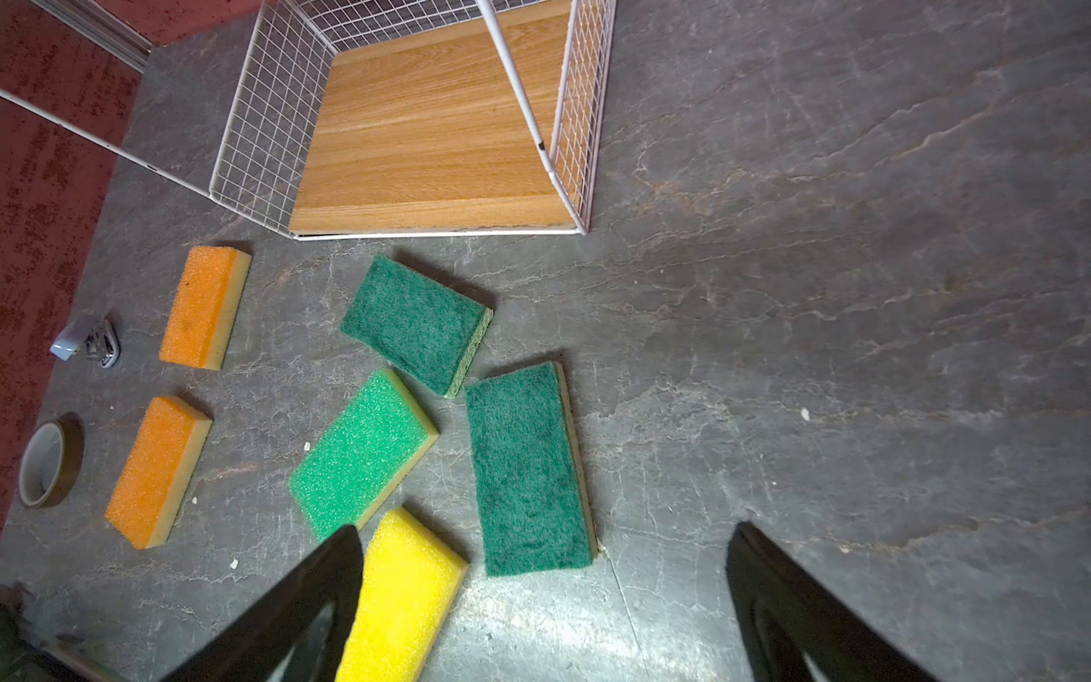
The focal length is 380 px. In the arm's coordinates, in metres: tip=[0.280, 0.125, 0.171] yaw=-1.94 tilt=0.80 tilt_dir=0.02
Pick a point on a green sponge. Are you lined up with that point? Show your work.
Green sponge: pixel (528, 470)
Where the gripper would land if it went straight down: (628, 483)
Gap right in the image ~ -0.059 m
Gap up in the image ~ 0.007 m
Image right, in the arm's axes = (cos(yaw), sin(yaw)) = (cos(-1.94), sin(-1.94)) = (-0.361, -0.933)
Image up, in the arm's axes = (-sin(yaw), cos(yaw)) = (0.933, -0.361)
Move = gap right * image right + gap up * image up = -0.059 * (-0.361, -0.933) + 0.007 * (0.933, -0.361) = (0.028, 0.053) m
New position = tip + move = (0.280, 0.125) + (0.028, 0.053) = (0.308, 0.178) m
Length of the move = sqrt(0.028**2 + 0.053**2) = 0.060 m
Lined up (within 0.02 m)? 0.060 >= 0.02, so no
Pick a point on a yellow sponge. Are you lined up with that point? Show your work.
Yellow sponge: pixel (415, 572)
Where the gripper would land if it went straight down: (628, 483)
Gap right in the image ~ -0.140 m
Gap up in the image ~ -0.054 m
Image right, in the arm's axes = (cos(yaw), sin(yaw)) = (cos(-1.94), sin(-1.94)) = (-0.361, -0.933)
Image up, in the arm's axes = (-sin(yaw), cos(yaw)) = (0.933, -0.361)
Move = gap right * image right + gap up * image up = -0.140 * (-0.361, -0.933) + (-0.054) * (0.933, -0.361) = (0.000, 0.150) m
New position = tip + move = (0.280, 0.125) + (0.000, 0.150) = (0.280, 0.275) m
Length of the move = sqrt(0.000**2 + 0.150**2) = 0.150 m
Lined up (within 0.02 m)? 0.150 >= 0.02, so no
